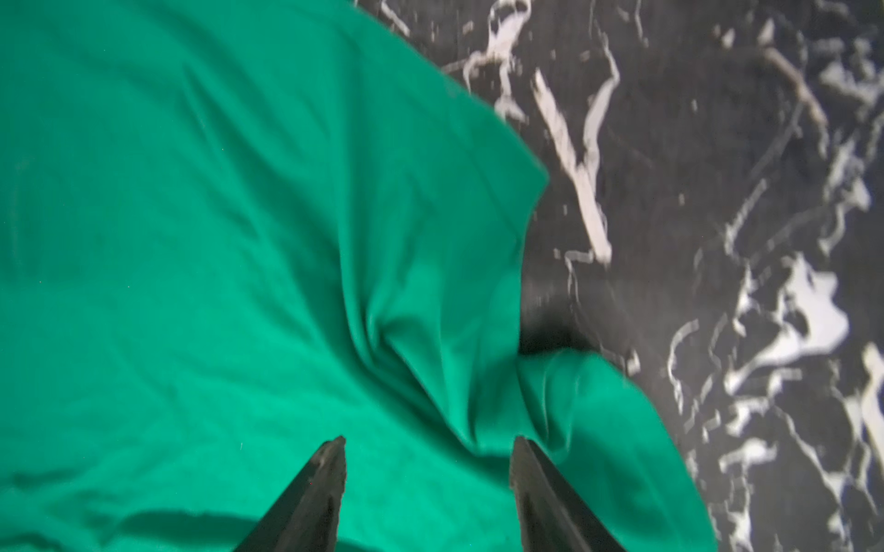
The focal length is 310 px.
Operator: Question for the scene: gripper goes 7 inches ahead in its facing direction — is the green cloth near x=268, y=200 still beyond it?
Robot: no
Operator: What vertical correction in the tool frame aligns the tool tip with the green cloth near x=268, y=200? Give it in inches.
Robot: Around 2 inches up, I think.
Operator: Is the green cloth near x=268, y=200 sitting left or right of the fingertips?
Robot: For the green cloth near x=268, y=200, it's left.
